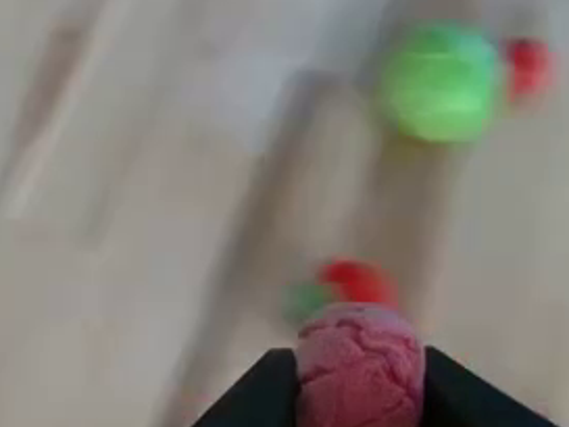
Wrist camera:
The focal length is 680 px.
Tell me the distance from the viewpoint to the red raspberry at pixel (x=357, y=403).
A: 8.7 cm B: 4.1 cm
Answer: A
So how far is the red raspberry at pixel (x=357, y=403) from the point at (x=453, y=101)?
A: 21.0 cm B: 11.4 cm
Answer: A
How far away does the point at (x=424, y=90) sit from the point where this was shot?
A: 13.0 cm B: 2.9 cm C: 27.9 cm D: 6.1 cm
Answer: C
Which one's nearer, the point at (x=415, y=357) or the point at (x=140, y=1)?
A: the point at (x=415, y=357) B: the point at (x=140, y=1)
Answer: A
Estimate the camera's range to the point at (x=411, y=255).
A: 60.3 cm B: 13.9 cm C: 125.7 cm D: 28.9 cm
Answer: D
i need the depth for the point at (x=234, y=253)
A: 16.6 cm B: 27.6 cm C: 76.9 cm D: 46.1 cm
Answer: B
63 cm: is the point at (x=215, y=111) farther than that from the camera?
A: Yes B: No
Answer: B
